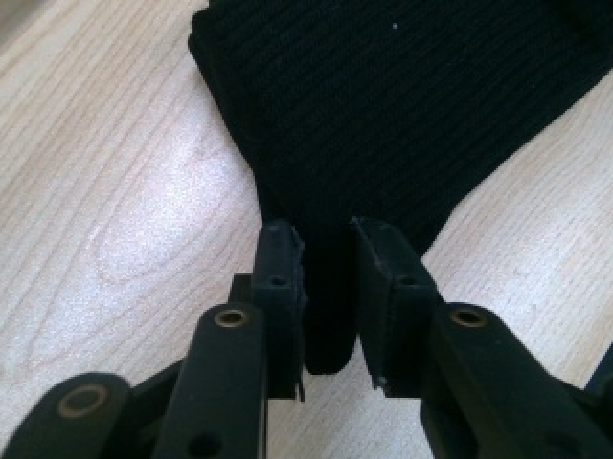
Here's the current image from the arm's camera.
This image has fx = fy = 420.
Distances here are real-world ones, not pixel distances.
| est. distance the spot at 112,291 to the spot at 495,234 | 0.110 m |
| est. distance the spot at 353,251 to the spot at 320,329 | 0.019 m |
| est. distance the spot at 219,224 to the spot at 274,435 | 0.059 m |
| the spot at 219,224 distance from viewpoint | 0.113 m |
| viewer distance to the spot at 320,329 | 0.096 m |
